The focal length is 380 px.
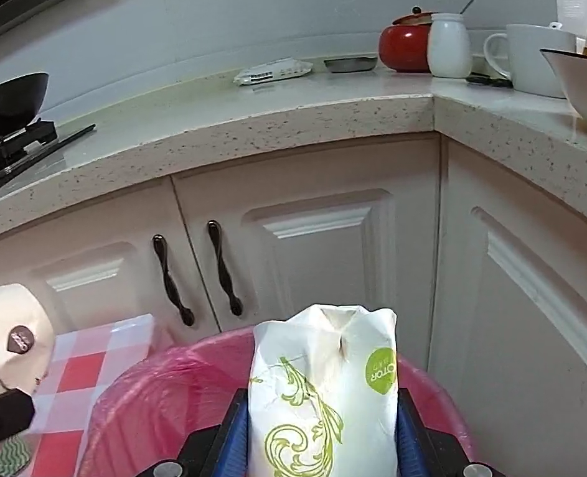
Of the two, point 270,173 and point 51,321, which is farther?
point 51,321

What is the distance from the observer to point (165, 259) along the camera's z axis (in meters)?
0.416

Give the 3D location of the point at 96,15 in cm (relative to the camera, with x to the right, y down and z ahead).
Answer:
(-48.1, -56.7, 73.5)

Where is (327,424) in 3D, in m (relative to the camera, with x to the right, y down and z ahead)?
(0.009, 0.052, 0.099)

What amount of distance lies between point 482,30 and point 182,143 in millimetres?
567

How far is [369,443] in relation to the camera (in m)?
0.094

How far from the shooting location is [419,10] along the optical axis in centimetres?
61.2

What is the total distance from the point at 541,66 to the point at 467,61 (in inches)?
7.10

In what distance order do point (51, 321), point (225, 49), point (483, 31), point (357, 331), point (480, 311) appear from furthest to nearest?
point (225, 49)
point (483, 31)
point (51, 321)
point (480, 311)
point (357, 331)

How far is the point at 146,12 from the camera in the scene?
75.7cm

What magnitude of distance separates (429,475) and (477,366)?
378 mm

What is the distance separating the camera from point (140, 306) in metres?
0.450

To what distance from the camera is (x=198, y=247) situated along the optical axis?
1.400ft

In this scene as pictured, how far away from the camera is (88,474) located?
7.04 inches

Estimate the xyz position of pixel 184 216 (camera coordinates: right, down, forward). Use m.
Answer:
(-0.119, -0.027, 0.409)

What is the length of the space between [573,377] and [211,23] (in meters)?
0.938

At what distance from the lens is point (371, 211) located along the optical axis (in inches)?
16.91

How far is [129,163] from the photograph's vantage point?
0.342 meters

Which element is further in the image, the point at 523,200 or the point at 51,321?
the point at 51,321

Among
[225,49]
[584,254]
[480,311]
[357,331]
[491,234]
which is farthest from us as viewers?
[225,49]

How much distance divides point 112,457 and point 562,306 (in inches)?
13.54

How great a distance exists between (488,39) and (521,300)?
340mm

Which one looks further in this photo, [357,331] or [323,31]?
[323,31]
